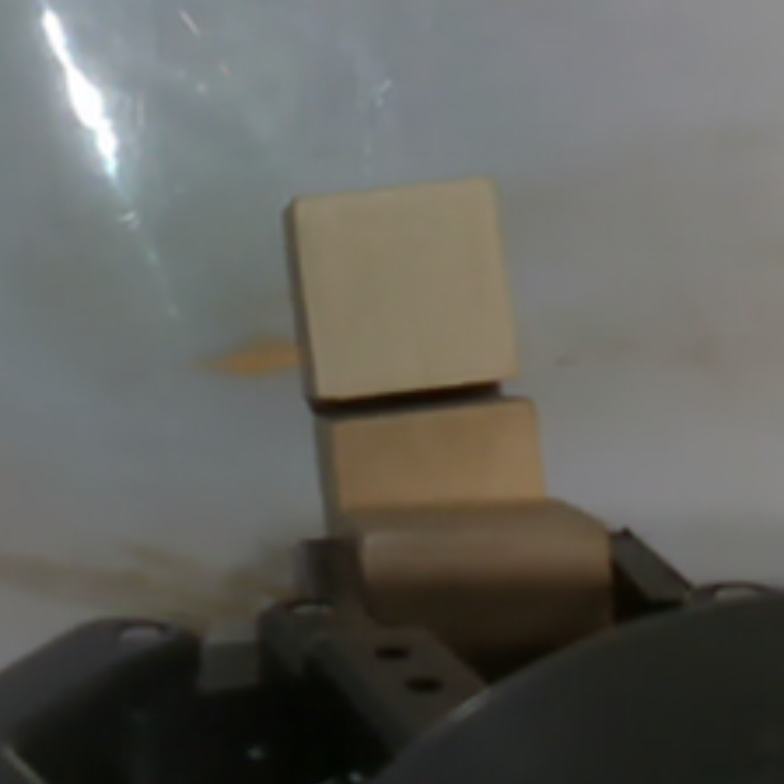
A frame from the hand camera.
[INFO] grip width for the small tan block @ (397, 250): 31 mm
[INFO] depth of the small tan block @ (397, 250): 228 mm
